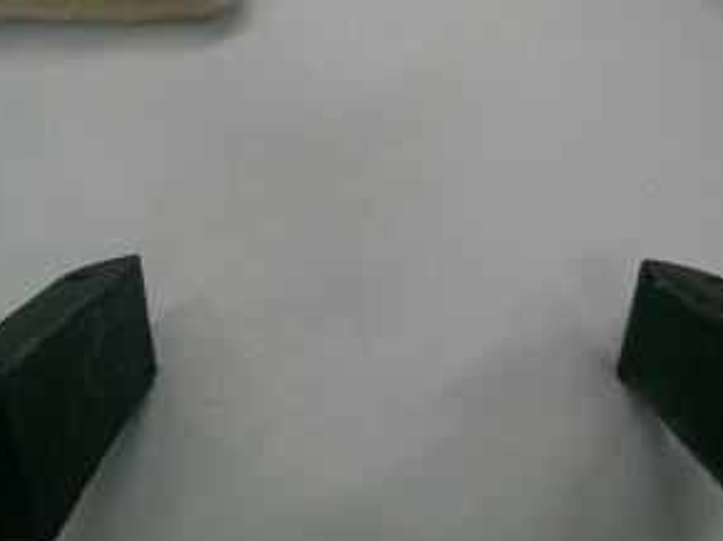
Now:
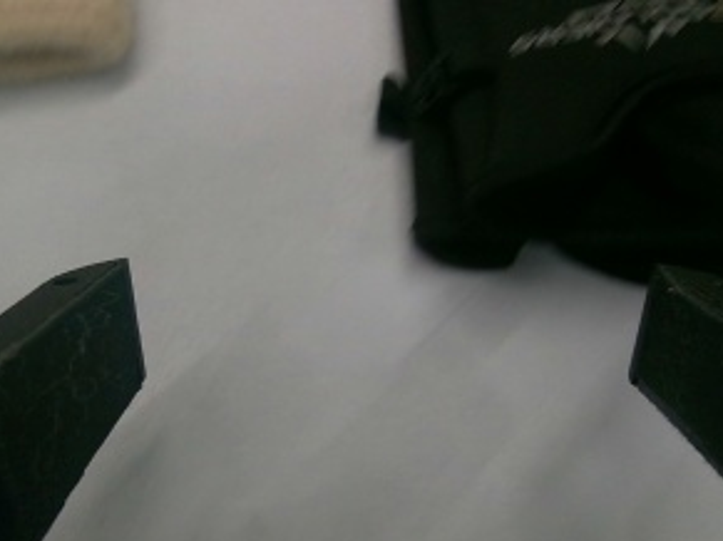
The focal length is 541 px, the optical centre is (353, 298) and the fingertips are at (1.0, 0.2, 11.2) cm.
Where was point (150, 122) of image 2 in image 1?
[253, 76]
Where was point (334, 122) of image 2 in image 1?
[449, 90]
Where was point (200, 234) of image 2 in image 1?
[285, 207]
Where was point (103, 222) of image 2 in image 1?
[181, 182]
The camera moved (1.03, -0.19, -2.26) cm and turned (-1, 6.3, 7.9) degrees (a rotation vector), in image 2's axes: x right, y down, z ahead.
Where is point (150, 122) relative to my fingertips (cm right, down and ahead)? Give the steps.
Match in image 1: (253, 76)
Lens distortion: small
With the camera's turn undone = (253, 76) rotated by (1, -6.3, -7.9) degrees = (157, 79)
Shift in y = 79 - 122 = -43 px
Pixels from centre = 79 - 298 = -219 px
Depth = (focal length * move down - pixels from centre * move ahead) / shift = (541 * (-0.19) - (-219) * (-2.26)) / (-43) = (-102.79 - 494.94) / (-43) = -597.73 / (-43) = 13.9 cm
Right of the camera = (x - centre x) * depth / focal length = (150 - 353) * 13.9 / 541 = -5.2 cm
Down from the camera = (y - centre y) * depth / focal length = (122 - 298) * 13.9 / 541 = -4.5 cm
From the fingertips = (right, down, depth) - fingertips = (-5.2, -4.5, 13.9) - (1.0, 0.2, 11.2) = (-6.2, -4.7, 2.7) cm
If I closed now, would that point be between the fingertips? no
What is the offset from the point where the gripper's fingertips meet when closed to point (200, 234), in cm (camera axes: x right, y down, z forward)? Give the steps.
Match in image 1: (285, 207)
Lens distortion: small
With the camera's turn undone = (285, 207) rotated by (1, -6.3, -7.9) degrees = (210, 210)
Shift in y = 210 - 234 = -24 px
Pixels from centre = 210 - 298 = -88 px
Depth = (focal length * move down - pixels from centre * move ahead) / shift = (541 * (-0.19) - (-88) * (-2.26)) / (-24) = (-102.79 - 198.88) / (-24) = -301.67 / (-24) = 12.6 cm
Right of the camera = (x - centre x) * depth / focal length = (200 - 353) * 12.6 / 541 = -3.6 cm
Down from the camera = (y - centre y) * depth / focal length = (234 - 298) * 12.6 / 541 = -1.5 cm
From the fingertips = (right, down, depth) - fingertips = (-3.6, -1.5, 12.6) - (1.0, 0.2, 11.2) = (-4.6, -1.7, 1.4) cm
If I closed now, would that point be between the fingertips? no
